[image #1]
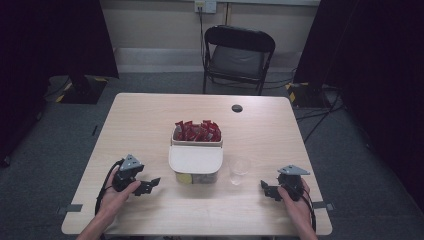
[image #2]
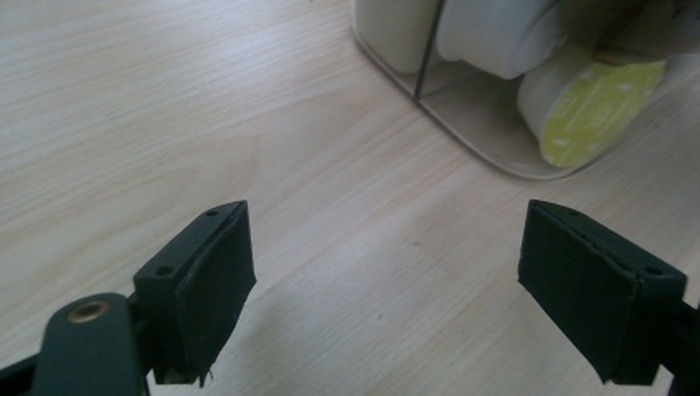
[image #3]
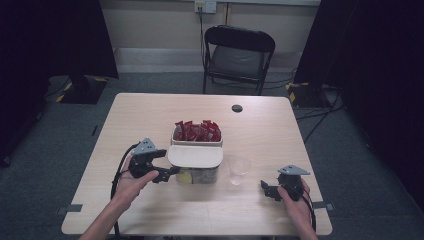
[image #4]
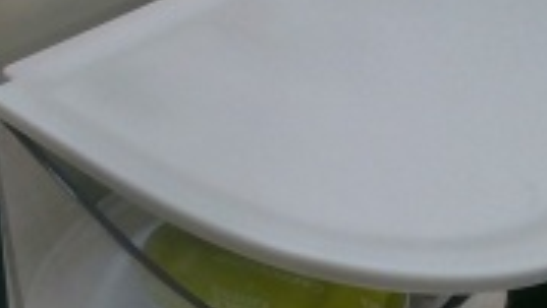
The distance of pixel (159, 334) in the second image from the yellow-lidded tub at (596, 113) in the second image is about 0.157 m.
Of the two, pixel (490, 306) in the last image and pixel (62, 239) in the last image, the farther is pixel (490, 306) in the last image.
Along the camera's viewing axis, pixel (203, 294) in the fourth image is 0.120 m out.
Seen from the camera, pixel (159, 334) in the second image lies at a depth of 0.063 m.
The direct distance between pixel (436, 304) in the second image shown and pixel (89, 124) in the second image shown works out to 0.165 m.
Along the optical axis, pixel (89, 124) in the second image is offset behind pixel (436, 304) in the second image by 0.030 m.
